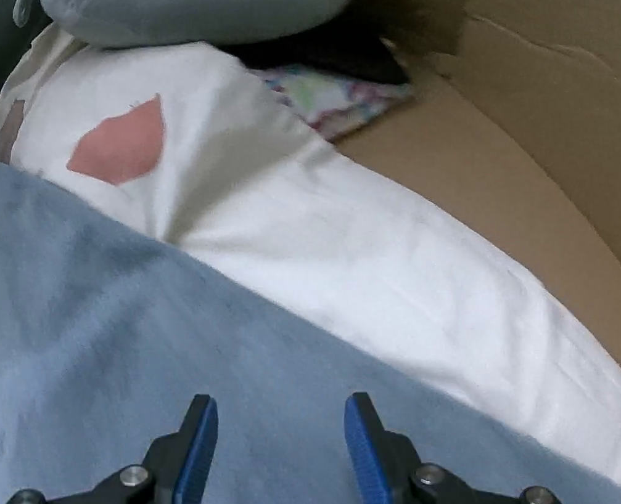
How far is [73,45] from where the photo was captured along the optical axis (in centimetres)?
27.5

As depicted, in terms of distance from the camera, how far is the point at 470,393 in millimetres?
170

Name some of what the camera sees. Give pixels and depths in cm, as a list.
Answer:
- jeans [81, 330]: 17.6 cm
- big brown cardboard [587, 145]: 23.2 cm

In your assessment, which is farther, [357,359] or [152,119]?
[152,119]

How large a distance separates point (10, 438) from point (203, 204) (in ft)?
0.619

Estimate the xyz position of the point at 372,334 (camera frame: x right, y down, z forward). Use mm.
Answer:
(32, 42, 191)

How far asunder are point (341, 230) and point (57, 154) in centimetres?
20.9

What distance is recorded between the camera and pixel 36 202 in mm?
214

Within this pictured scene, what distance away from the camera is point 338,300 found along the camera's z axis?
0.668 ft

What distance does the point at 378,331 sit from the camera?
19.2cm

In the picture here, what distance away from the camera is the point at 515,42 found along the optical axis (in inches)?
9.78

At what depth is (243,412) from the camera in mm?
159

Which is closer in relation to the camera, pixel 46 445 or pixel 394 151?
pixel 46 445

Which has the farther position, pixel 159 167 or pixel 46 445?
pixel 159 167

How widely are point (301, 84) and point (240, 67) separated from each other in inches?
2.16

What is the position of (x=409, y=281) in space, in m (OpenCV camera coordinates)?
(0.054, 0.015, 0.206)

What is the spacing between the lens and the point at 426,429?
154mm

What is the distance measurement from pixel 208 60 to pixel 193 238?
0.404ft
